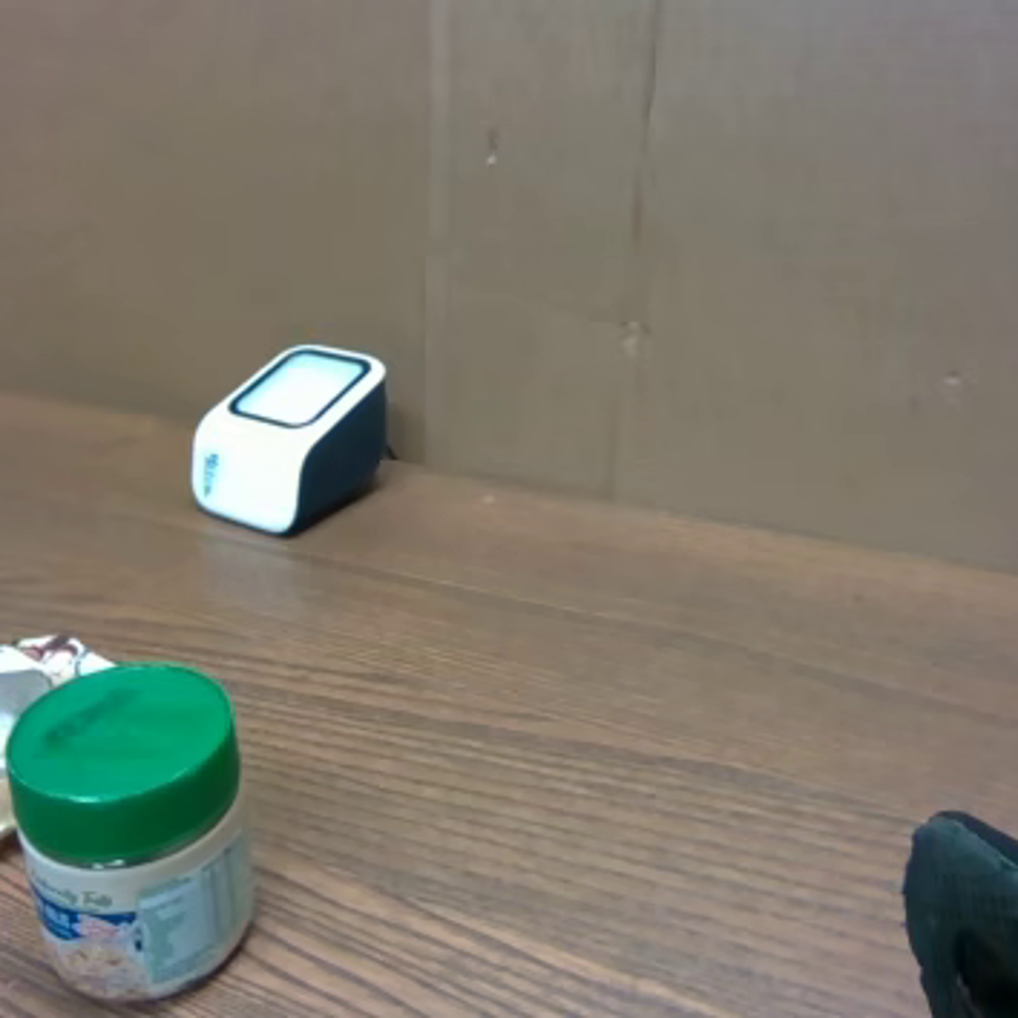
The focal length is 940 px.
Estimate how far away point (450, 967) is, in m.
0.302
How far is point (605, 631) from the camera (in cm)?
49.1
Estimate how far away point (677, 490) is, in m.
0.632
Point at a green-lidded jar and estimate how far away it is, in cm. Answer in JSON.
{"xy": [122, 757], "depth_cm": 26.6}
